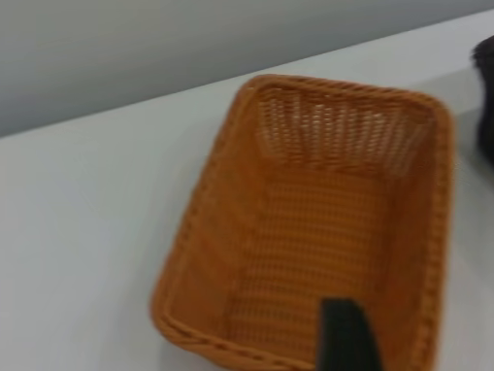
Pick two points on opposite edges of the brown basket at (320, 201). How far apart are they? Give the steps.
Actual size: about 20.9 cm
Edges: (184, 219), (445, 254)
Size in pixels = sqrt((445 - 184)^2 + (254 - 219)^2) = 263 px
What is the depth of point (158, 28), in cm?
73.9
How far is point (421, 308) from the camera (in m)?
0.424
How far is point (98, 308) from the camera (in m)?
0.568
